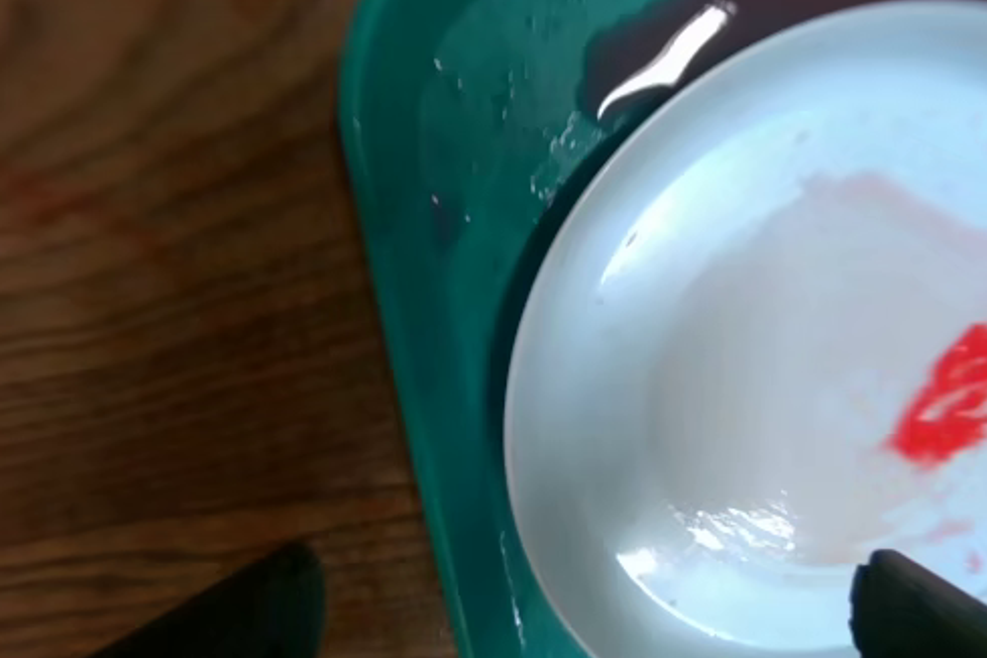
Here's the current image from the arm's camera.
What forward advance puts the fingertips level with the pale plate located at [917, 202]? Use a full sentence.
The approach depth from the fingertips to the pale plate is about 95 millimetres.
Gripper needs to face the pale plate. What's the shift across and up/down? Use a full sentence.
The alignment correction needed for the pale plate in the tool frame is 84 millimetres right and 32 millimetres up.
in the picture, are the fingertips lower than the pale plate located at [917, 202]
Yes.
